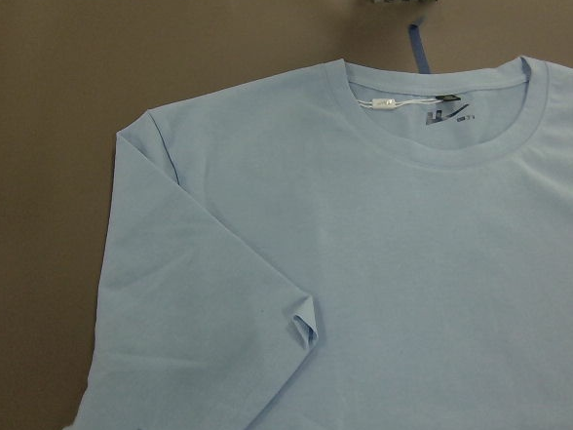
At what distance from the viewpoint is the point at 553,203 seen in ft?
1.099

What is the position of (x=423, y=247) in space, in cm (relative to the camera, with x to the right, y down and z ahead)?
(9.4, 2.2, 31.1)

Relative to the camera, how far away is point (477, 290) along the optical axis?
30.0cm

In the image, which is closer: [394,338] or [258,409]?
[258,409]

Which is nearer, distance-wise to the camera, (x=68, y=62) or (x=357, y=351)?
(x=357, y=351)

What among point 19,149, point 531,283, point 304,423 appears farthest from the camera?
point 19,149

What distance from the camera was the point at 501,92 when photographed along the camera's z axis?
0.381 metres

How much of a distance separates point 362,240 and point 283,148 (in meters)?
0.091

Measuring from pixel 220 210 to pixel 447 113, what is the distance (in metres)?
0.201

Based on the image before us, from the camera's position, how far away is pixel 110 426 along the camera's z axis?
25.1 centimetres

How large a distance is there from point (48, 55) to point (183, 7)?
12.1 centimetres

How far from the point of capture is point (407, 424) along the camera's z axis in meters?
0.259

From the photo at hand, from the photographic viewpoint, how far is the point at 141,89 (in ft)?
1.173

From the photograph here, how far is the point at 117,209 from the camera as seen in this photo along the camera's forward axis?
0.309m

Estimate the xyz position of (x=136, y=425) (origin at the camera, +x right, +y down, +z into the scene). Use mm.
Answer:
(-83, 117, 252)

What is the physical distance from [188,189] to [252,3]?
0.199 meters

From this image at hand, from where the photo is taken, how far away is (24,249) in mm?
293

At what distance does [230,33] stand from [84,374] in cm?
28.8

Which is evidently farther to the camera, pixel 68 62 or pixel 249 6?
pixel 249 6

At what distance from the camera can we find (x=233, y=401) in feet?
0.855

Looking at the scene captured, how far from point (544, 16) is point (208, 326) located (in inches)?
16.47

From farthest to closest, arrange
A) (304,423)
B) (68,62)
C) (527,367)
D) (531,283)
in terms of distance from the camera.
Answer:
(68,62) > (531,283) > (527,367) > (304,423)

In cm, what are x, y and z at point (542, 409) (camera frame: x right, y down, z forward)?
(15.2, 11.5, 26.9)
